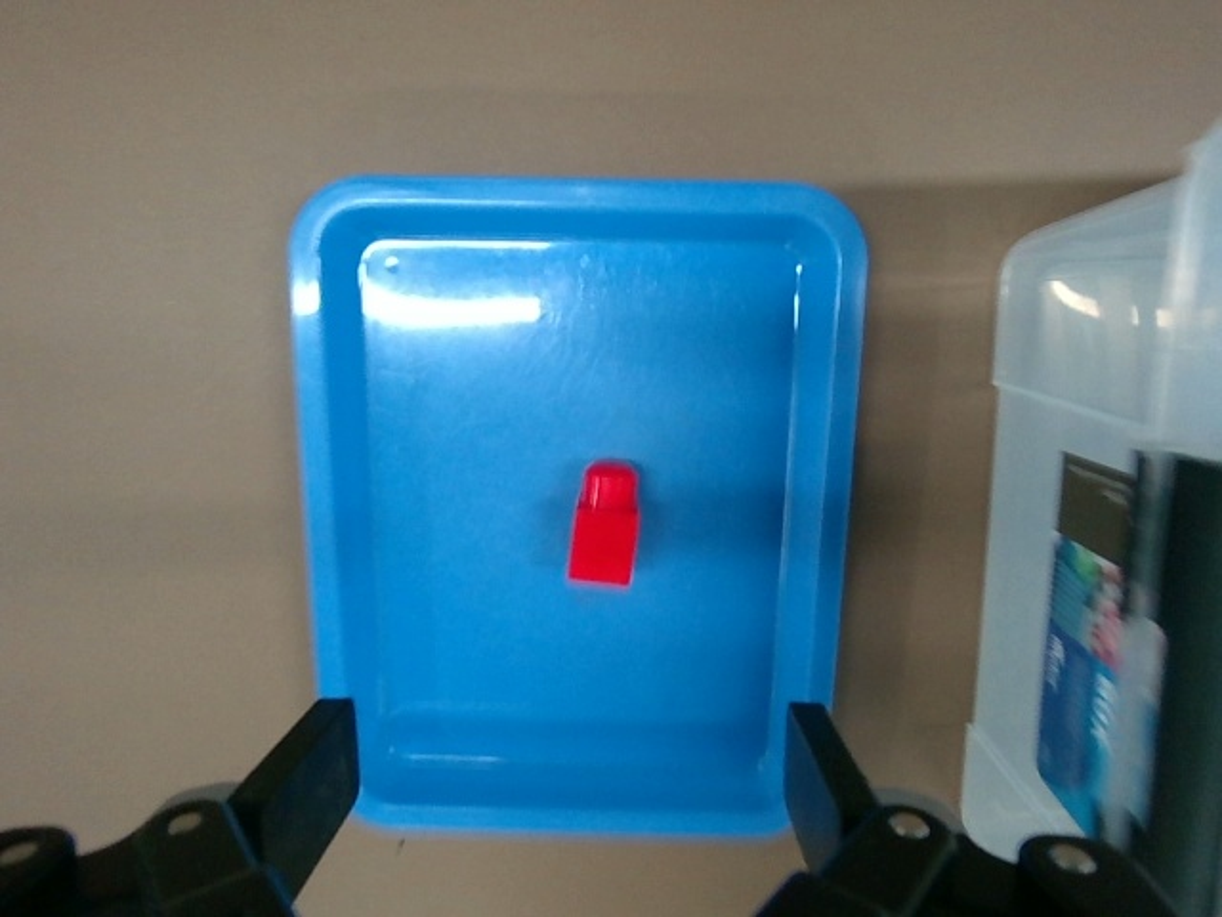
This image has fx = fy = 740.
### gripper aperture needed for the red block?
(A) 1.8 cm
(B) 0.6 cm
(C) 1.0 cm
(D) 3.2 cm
(D)

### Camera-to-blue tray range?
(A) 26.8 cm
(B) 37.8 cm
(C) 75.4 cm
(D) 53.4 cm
(B)

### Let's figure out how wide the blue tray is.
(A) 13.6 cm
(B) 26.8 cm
(B)

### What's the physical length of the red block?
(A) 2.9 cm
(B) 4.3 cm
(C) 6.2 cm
(C)

